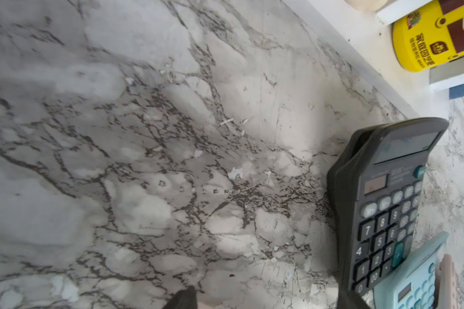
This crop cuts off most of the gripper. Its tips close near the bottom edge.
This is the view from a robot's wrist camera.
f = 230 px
<question>Estimate how far the black calculator at (x=388, y=201) sits to the left or right of the gripper tips.</question>
<answer>right by 10.1 centimeters</answer>
<question>what's the forward distance to the black calculator at (x=388, y=201) from the fingertips along the tool axis</question>
<answer>9.9 centimeters</answer>
